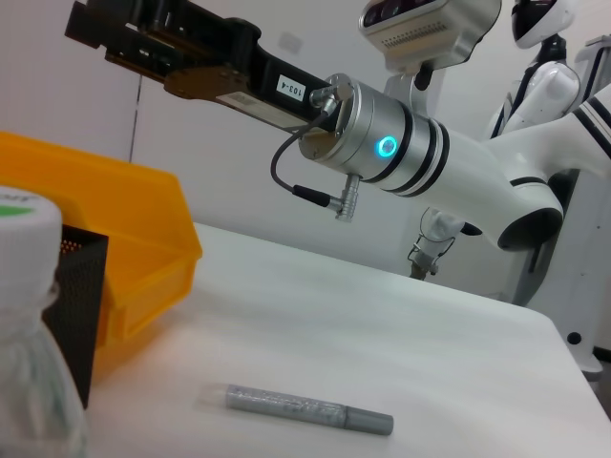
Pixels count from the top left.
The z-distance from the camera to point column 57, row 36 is 0.71 m.
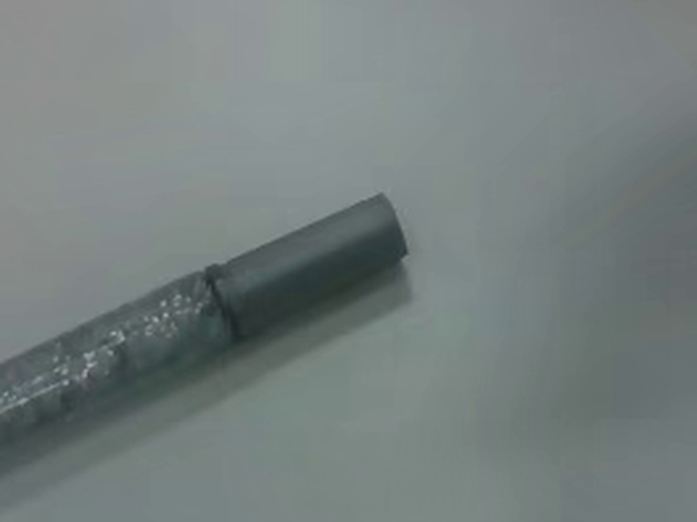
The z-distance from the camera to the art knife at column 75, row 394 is 0.26 m.
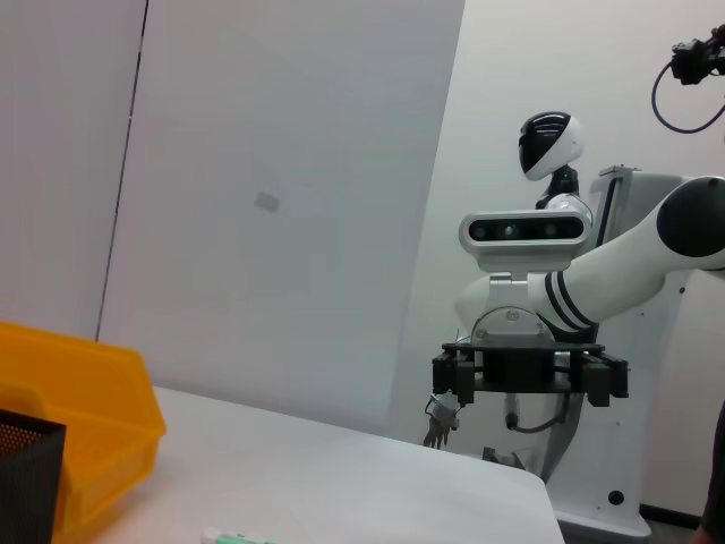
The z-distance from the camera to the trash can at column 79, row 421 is 0.58 m.
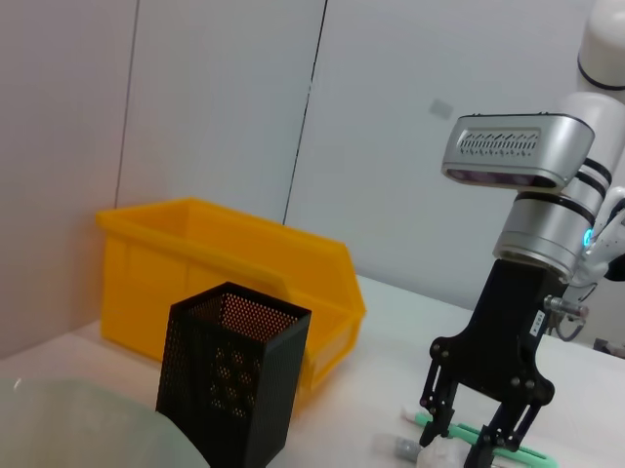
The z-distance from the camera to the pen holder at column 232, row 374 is 0.37 m.
